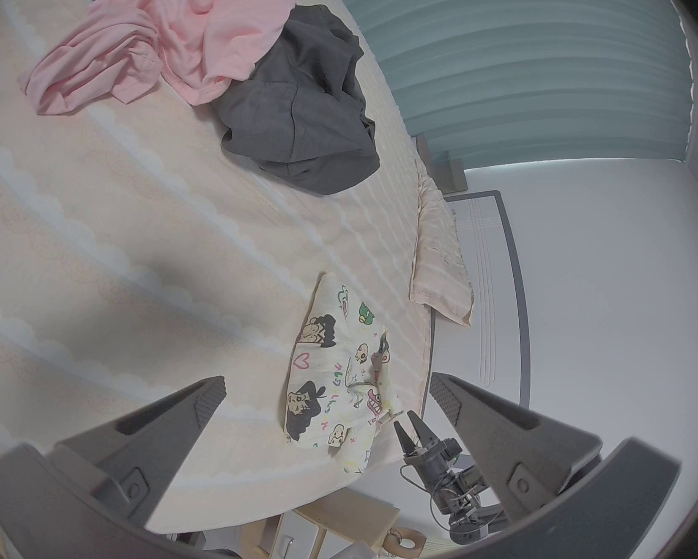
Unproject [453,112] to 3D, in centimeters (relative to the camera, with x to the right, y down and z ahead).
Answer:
(69.5, -105.2, 112.3)

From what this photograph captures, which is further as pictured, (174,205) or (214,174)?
(214,174)

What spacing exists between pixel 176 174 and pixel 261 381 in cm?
21.5

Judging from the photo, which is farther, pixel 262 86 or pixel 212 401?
pixel 262 86

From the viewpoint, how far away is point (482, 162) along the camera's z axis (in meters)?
1.372

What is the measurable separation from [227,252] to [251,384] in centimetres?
13.4

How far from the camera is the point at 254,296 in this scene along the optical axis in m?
0.208

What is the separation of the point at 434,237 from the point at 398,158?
1.094 feet

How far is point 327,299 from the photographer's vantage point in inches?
10.61

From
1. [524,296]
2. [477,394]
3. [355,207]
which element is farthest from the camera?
[524,296]

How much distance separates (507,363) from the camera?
77.9 cm

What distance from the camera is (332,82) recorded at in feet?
0.704

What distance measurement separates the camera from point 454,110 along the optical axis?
1.108 metres

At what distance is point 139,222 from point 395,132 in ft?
2.997

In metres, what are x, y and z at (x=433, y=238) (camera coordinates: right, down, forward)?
(0.339, -0.162, 0.839)

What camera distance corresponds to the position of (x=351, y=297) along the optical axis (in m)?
0.317

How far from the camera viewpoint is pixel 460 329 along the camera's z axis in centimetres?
94.1

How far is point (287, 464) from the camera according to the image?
0.737ft

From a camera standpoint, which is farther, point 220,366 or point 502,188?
point 502,188

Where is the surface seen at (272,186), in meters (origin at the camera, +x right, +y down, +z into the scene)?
(-0.087, -0.107, 0.230)

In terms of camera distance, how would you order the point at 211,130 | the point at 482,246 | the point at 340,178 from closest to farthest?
the point at 211,130 → the point at 340,178 → the point at 482,246

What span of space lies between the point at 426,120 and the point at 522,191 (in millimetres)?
777

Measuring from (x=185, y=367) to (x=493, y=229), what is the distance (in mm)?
1389
